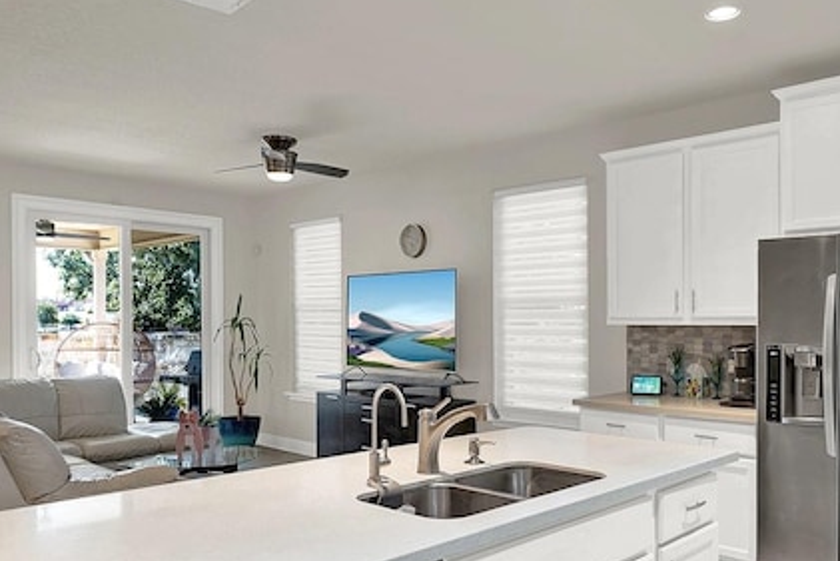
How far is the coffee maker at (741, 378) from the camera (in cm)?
402.3
